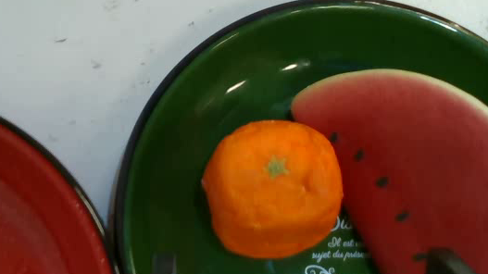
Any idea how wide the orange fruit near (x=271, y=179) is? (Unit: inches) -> 2.4 inches
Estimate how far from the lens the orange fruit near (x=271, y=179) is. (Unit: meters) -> 0.237 meters
